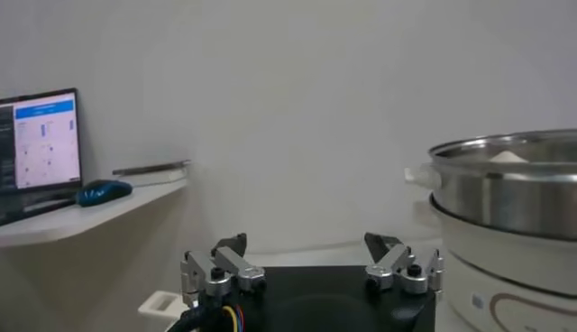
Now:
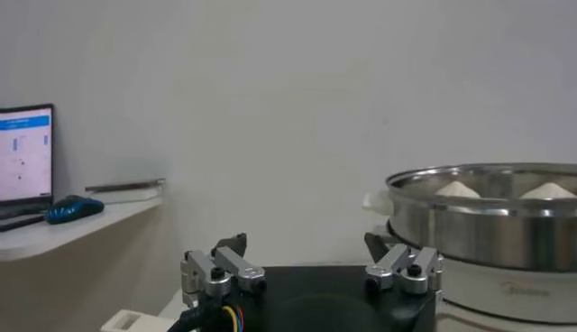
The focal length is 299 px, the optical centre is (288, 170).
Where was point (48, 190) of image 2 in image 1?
[77, 175]
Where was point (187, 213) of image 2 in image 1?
[213, 194]
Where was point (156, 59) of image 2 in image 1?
[174, 35]
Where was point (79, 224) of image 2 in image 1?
[109, 206]
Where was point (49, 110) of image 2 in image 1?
[72, 95]
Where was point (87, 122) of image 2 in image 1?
[110, 105]
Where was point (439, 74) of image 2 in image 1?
[480, 35]
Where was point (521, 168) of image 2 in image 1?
out of view
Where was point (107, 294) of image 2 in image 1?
[139, 275]
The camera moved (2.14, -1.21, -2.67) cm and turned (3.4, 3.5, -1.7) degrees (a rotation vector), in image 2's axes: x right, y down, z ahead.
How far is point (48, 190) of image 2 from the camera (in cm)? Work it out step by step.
In image 1: (77, 175)
Lens distortion: small
Corrected for the turn = (77, 175) rotated by (-3.4, -3.5, 1.7) degrees = (48, 187)
Disparity in y = 187 - 190 = -3 px, too small to triangulate
Estimated depth: about 70.4 cm
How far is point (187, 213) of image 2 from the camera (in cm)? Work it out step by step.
In image 1: (213, 194)
Lens distortion: small
Corrected for the turn = (213, 194) rotated by (-3.4, -3.5, 1.7) degrees = (192, 210)
Disparity in x = 192 - 187 = 5 px, too small to triangulate
Estimated depth: about 74.5 cm
